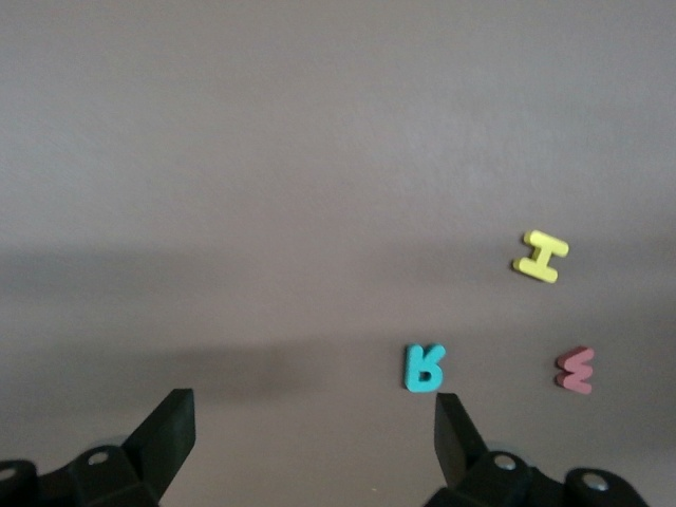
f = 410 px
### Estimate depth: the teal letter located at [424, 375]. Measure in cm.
approximately 29.0cm

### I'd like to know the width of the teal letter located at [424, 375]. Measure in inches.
approximately 0.9in

